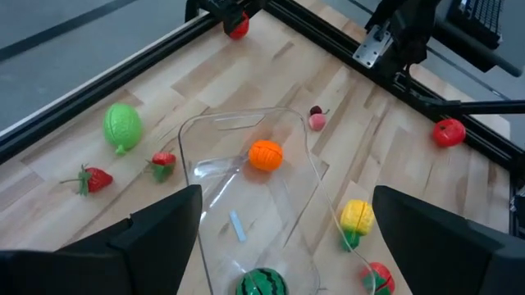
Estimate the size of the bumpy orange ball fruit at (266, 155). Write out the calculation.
True size ≈ 5.0 cm
Endpoints: (248, 155), (282, 155)
Size in pixels = 282 - 248 = 34 px
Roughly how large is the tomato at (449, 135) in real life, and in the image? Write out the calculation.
True size ≈ 5.8 cm
Endpoints: (449, 119), (449, 146)
Size in pixels = 146 - 119 = 27 px
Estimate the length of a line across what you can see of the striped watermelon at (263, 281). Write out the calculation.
True size ≈ 5.1 cm
Endpoints: (239, 281), (284, 281)
Size in pixels = 284 - 239 = 45 px
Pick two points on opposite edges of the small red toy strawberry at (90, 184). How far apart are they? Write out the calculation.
True size ≈ 3.1 cm
Endpoints: (80, 172), (96, 192)
Size in pixels = √((96 - 80)² + (192 - 172)²) = 26 px
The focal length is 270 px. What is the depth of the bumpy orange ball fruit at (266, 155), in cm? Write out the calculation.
Distance from the camera = focal length · true size / size in pixels = 270 · 5.0 / 34 = 39.7 cm
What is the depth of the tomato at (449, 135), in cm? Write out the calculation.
Distance from the camera = focal length · true size / size in pixels = 270 · 5.8 / 27 = 58.0 cm
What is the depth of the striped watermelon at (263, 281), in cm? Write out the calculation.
Distance from the camera = focal length · true size / size in pixels = 270 · 5.1 / 45 = 30.6 cm
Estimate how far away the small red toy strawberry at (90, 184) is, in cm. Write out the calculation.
Distance from the camera = focal length · true size / size in pixels = 270 · 3.1 / 26 = 32.2 cm
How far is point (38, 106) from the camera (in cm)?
125.6
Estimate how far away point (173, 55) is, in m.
0.498
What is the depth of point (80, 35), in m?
1.525
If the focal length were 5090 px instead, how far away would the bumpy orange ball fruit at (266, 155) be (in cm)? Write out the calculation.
Distance from the camera = focal length · true size / size in pixels = 5090 · 5.0 / 34 = 748.5 cm
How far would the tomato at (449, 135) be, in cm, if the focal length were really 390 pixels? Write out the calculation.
Distance from the camera = focal length · true size / size in pixels = 390 · 5.8 / 27 = 83.8 cm
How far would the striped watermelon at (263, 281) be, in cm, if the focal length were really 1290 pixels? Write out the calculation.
Distance from the camera = focal length · true size / size in pixels = 1290 · 5.1 / 45 = 146.2 cm
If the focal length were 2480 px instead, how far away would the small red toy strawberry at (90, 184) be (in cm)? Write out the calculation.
Distance from the camera = focal length · true size / size in pixels = 2480 · 3.1 / 26 = 295.7 cm
